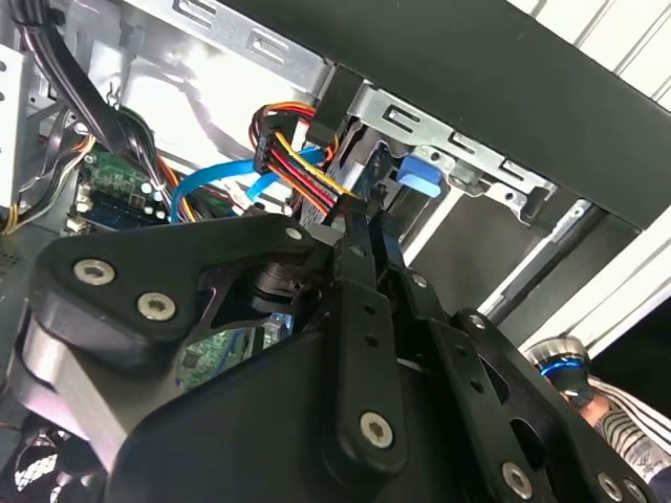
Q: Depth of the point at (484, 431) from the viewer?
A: Close to 73 mm.
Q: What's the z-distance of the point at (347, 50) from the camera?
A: The camera is 120 mm from the point at (347, 50).
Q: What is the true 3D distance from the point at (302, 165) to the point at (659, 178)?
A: Roughly 128 mm in a straight line.
